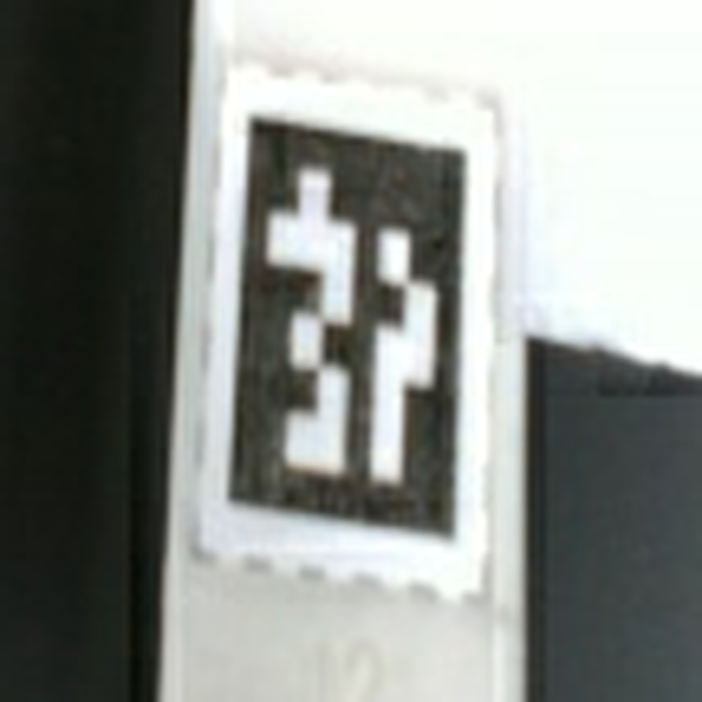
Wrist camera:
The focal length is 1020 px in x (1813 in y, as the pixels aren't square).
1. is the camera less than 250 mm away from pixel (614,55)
Yes
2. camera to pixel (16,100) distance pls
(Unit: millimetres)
120 mm
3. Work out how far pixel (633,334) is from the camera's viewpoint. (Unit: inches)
4.8 in
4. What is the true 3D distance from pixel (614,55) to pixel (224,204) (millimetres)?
59 mm
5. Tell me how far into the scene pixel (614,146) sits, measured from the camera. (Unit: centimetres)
12.6 cm
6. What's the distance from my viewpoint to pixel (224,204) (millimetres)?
90 mm
